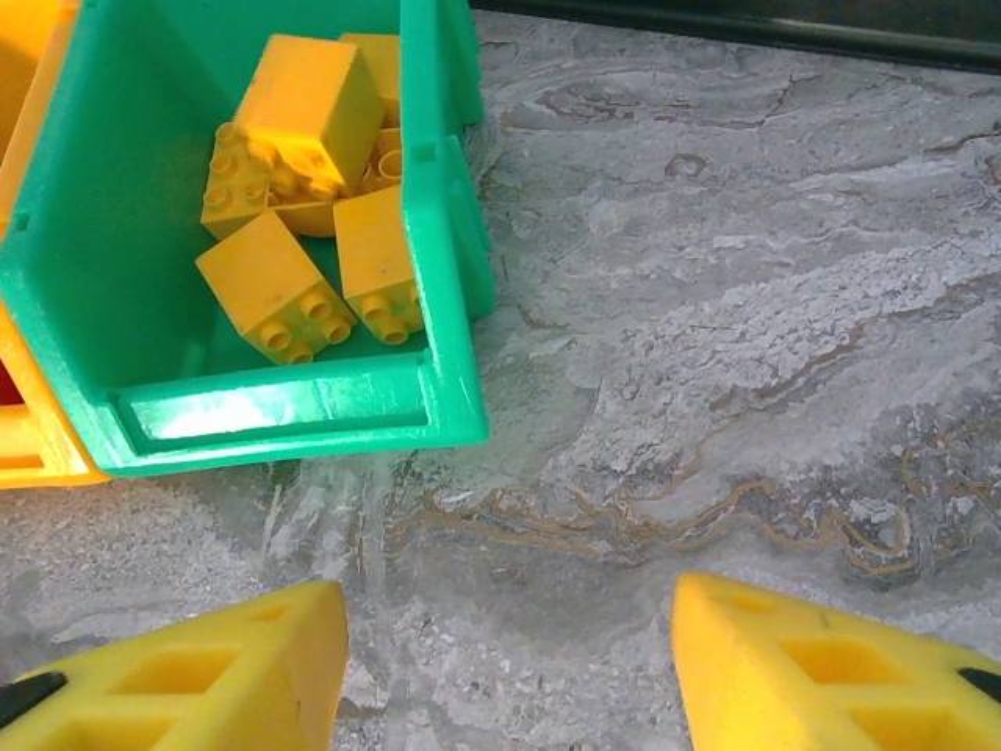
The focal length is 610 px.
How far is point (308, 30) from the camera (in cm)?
23.4
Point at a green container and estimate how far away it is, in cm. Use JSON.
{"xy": [165, 391], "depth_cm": 17.3}
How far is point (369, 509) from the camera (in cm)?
19.8
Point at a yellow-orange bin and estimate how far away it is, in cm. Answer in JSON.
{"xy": [43, 452], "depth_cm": 18.3}
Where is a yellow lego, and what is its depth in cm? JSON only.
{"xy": [269, 288], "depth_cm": 19.5}
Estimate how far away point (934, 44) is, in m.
0.215
